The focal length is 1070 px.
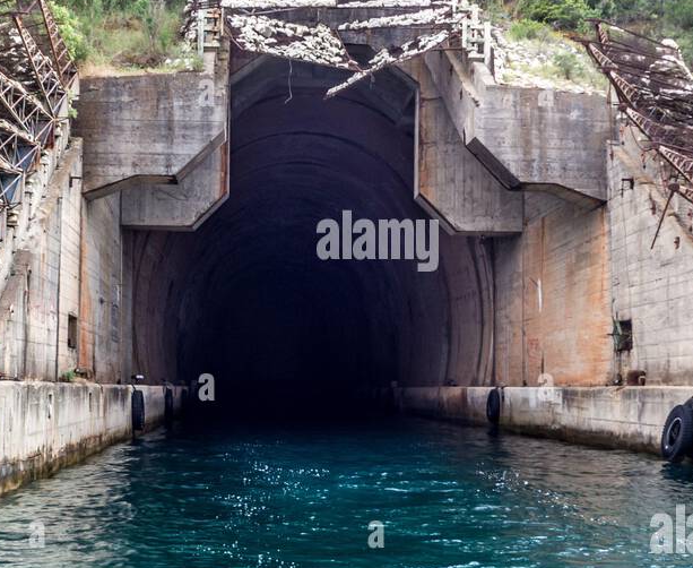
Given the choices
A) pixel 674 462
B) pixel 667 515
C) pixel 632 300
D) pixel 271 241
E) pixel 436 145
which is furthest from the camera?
pixel 271 241

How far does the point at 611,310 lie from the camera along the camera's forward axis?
72.2 feet

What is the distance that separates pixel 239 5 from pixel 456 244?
34.1ft

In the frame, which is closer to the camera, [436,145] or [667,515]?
[667,515]

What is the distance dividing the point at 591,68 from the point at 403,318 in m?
16.6

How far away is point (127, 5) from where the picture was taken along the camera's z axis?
29056mm

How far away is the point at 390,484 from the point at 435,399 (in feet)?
60.3

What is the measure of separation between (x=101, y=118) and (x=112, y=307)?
17.5 ft

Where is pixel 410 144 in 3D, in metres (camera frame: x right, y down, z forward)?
(1.74, -3.75, 28.67)

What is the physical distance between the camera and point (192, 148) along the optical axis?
22161mm

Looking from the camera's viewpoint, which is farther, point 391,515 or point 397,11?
point 397,11

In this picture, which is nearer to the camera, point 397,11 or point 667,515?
point 667,515

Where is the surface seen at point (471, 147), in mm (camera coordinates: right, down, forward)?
(2716, -2942, 23022)

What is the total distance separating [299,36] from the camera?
24221 mm

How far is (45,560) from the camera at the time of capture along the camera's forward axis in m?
9.93

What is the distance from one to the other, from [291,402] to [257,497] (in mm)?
35786

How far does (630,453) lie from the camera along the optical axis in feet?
63.9

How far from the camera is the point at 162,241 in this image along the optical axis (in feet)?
100

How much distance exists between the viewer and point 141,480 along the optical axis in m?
16.6

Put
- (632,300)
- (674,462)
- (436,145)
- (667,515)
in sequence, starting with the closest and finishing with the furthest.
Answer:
1. (667,515)
2. (674,462)
3. (632,300)
4. (436,145)

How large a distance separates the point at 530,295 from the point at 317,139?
848cm

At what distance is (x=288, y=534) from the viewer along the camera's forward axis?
38.9ft

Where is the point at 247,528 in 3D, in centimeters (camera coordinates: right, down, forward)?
(-113, 280, 1222)
